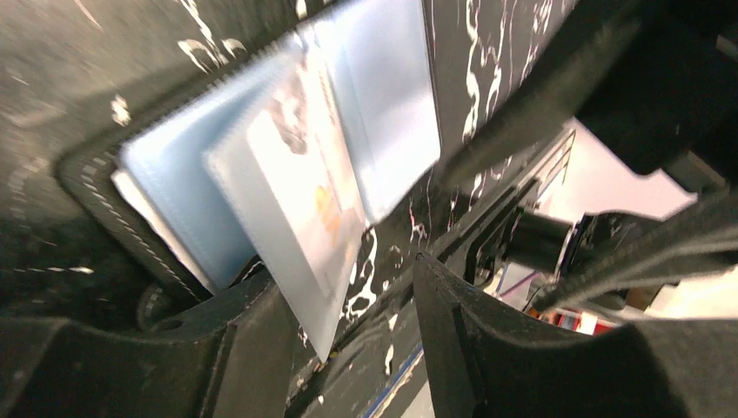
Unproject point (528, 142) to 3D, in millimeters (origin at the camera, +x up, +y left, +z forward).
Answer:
(27, -64, 143)

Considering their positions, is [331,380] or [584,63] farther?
[331,380]

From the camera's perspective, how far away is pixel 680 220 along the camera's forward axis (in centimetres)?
10.2

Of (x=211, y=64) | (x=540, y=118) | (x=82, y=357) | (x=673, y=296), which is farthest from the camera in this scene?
(x=673, y=296)

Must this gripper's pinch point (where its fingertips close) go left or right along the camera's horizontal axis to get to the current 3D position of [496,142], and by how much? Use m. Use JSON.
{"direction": "right", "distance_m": 0.048}

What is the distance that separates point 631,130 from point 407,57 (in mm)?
96

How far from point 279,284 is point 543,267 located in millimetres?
356

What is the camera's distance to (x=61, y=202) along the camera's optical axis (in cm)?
8.7

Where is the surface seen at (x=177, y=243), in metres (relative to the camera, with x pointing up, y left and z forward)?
(-0.009, 0.053, 0.109)

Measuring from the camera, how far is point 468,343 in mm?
74

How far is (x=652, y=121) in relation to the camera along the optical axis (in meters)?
0.14

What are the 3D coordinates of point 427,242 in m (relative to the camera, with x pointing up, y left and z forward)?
(-0.021, -0.046, 0.267)

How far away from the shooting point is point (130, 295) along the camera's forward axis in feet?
0.35

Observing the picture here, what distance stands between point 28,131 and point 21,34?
1.9 centimetres

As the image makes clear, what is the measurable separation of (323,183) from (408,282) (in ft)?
0.50

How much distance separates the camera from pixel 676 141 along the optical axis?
0.454 feet

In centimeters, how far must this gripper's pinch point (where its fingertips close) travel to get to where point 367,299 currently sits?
7.8

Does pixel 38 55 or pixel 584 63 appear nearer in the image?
pixel 38 55

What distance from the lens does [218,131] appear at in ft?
0.35

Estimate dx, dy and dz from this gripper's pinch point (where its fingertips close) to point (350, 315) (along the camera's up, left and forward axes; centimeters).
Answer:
(-3.9, 0.4, 5.9)

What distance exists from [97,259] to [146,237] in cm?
1.3

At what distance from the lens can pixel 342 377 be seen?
229 millimetres

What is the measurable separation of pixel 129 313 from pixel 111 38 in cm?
7.3

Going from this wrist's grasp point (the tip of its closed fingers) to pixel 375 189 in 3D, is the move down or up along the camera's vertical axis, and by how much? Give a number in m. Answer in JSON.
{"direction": "up", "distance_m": 0.029}

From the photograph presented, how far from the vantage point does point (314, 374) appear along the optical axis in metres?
0.21

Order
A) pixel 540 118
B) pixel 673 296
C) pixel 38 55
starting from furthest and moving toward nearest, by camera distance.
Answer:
pixel 673 296 > pixel 540 118 > pixel 38 55

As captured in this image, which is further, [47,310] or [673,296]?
[673,296]
